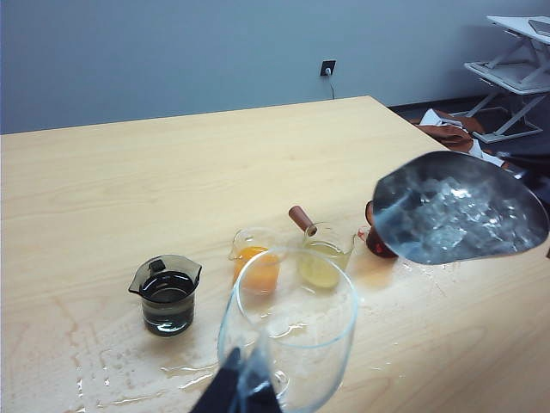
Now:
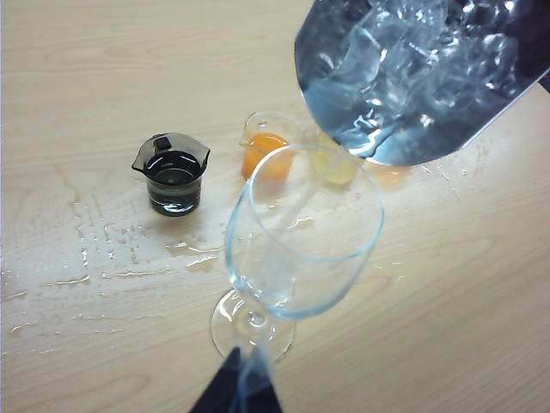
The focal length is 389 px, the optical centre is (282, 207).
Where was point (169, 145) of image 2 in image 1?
[163, 267]
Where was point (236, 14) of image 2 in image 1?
[220, 150]
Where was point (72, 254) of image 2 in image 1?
[68, 385]
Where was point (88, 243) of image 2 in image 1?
[84, 371]
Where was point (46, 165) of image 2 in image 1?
[46, 298]
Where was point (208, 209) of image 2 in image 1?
[201, 325]
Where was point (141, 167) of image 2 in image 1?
[137, 289]
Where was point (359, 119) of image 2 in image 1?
moved
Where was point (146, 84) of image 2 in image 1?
[141, 215]
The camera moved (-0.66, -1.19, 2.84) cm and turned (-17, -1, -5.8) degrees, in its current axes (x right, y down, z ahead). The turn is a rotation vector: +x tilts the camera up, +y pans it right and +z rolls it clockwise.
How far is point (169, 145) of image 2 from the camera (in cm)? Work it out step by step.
In image 1: (163, 267)
Lens distortion: small
With the camera's turn undone = (163, 267) rotated by (17, 1, 5.8) degrees = (171, 139)
Disparity in y = 139 - 145 = -6 px, too small to triangulate
Estimated depth: about 36.1 cm
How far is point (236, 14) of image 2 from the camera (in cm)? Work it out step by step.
In image 1: (220, 150)
Lens distortion: small
With the camera's turn undone = (220, 150) rotated by (17, 1, 5.8) degrees = (234, 17)
Disparity in y = 17 - 14 = 3 px, too small to triangulate
Estimated depth: about 58.7 cm
